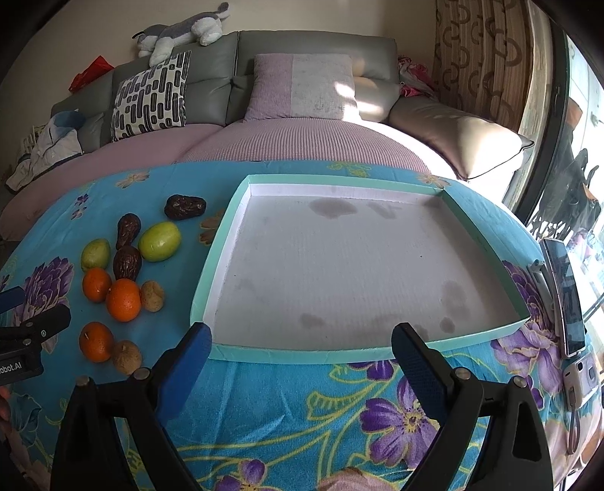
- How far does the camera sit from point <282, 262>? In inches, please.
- 8.6 inches
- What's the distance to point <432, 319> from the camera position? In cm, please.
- 17.2 centimeters
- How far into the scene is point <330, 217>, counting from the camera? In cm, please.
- 27.5 centimeters
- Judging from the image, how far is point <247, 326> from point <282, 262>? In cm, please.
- 7.3 centimeters
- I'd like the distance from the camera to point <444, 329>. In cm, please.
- 16.4 centimeters
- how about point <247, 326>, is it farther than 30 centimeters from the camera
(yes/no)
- no
